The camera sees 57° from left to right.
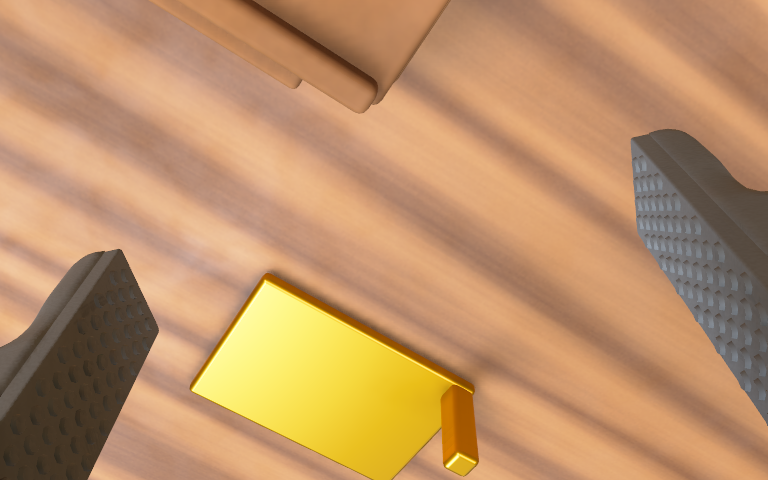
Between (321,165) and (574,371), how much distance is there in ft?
0.574

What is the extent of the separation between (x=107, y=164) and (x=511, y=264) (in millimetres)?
197

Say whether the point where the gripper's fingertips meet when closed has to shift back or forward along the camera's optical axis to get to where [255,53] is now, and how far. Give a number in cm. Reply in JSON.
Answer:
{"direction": "forward", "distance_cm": 5.3}

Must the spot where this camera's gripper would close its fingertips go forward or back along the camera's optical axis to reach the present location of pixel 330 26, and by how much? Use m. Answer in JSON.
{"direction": "forward", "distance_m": 0.051}

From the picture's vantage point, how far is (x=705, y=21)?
0.284 metres

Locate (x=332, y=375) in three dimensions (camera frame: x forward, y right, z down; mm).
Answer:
(373, -27, 72)

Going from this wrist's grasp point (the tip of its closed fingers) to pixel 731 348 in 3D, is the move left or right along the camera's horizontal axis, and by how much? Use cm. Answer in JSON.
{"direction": "right", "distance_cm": 5.2}

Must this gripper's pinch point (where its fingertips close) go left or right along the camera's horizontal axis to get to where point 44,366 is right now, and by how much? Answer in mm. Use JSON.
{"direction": "left", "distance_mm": 54}

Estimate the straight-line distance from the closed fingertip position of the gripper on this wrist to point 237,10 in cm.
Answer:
8.4

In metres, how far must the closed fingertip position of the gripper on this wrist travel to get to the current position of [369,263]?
0.201

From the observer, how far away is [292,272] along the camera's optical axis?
352 millimetres

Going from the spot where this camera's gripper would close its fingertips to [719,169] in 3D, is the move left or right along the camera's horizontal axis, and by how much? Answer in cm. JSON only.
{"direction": "right", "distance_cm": 5.7}

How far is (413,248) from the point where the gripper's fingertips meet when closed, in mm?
196

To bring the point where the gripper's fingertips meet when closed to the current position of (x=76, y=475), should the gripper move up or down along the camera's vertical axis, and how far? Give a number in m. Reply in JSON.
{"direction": "down", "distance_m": 0.038}

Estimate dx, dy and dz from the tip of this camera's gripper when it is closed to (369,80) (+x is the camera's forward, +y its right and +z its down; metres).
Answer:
(0.053, -0.003, -0.046)

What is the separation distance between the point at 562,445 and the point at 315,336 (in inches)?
6.23

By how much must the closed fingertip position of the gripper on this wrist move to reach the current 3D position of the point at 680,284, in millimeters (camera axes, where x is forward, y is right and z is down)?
(-25, 53, 7)

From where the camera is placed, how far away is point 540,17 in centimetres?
28.6

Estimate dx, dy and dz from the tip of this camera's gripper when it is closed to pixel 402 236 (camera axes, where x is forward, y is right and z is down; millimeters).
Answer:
(193, 10, -2)

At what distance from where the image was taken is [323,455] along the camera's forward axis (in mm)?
403
